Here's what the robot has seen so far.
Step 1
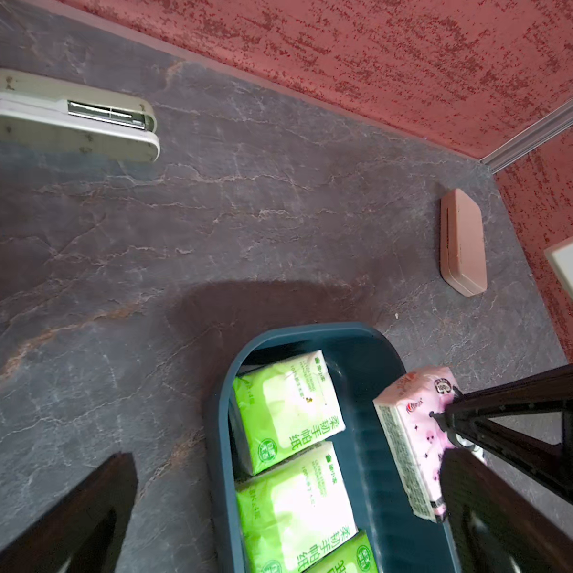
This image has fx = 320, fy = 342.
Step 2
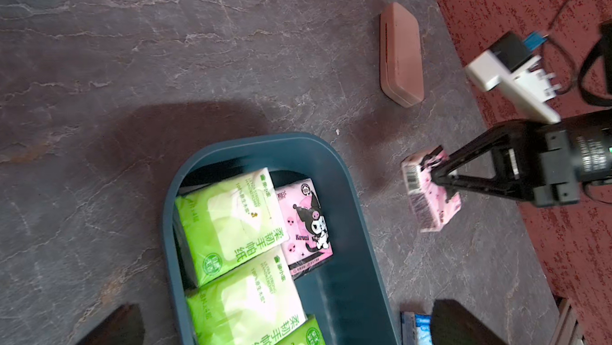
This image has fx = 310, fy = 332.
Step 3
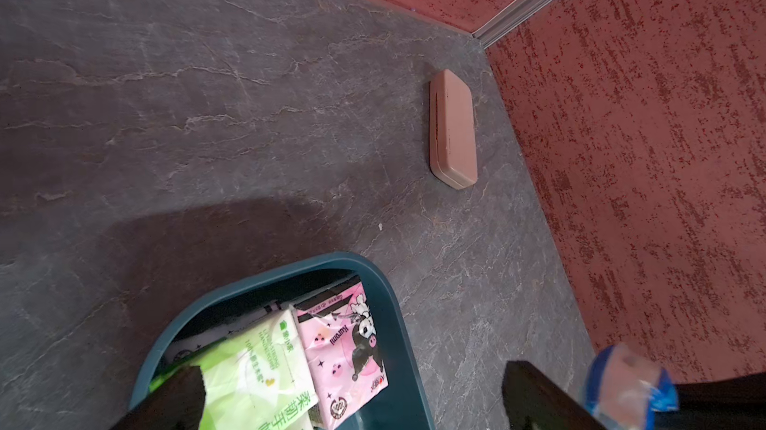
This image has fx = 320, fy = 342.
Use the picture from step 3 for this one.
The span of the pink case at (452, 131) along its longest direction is 168 mm.
